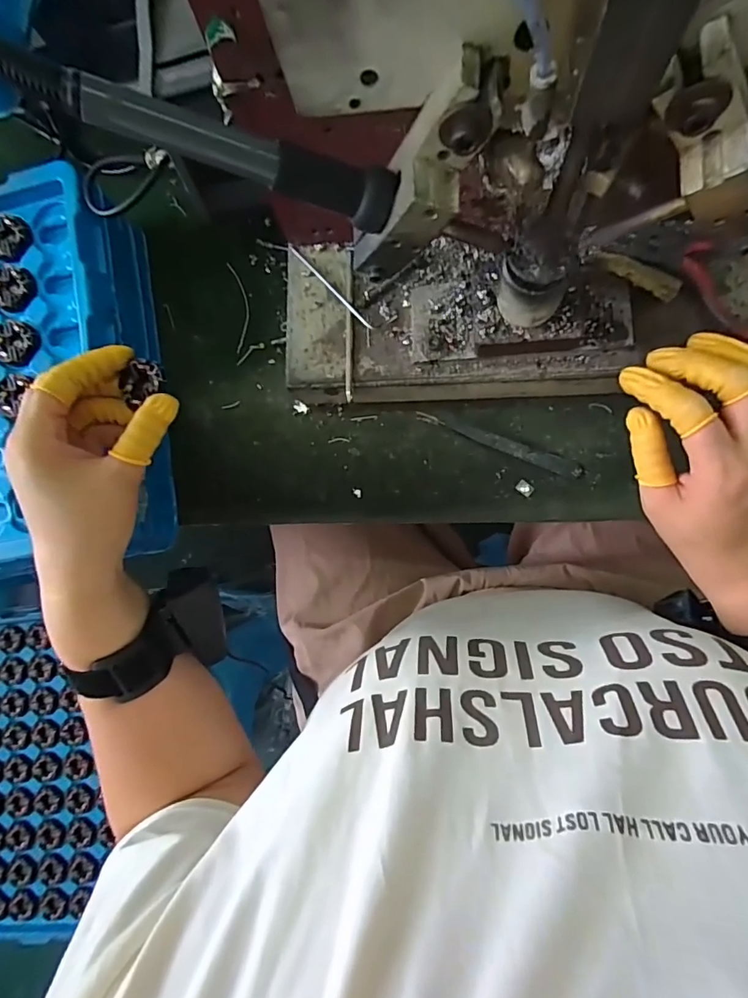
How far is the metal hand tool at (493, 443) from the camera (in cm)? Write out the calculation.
Edges: (418, 417), (584, 474)
Actual span across the view ≈ 12.4 cm
Span in pixels = √((584 - 418)² + (474 - 417)²) = 176 px
Focal length ≈ 490 px
Distance from the camera = focal length · actual span / span in pixels = 490 · 12.4 / 176 = 34.5 cm
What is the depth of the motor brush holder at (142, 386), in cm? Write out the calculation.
Edges: (121, 392), (160, 367)
Actual span across the view ≈ 2.8 cm
Span in pixels = √((160 - 121)² + (392 - 367)²) = 46 px
Distance from the camera = focal length · actual span / span in pixels = 490 · 2.8 / 46 = 29.8 cm
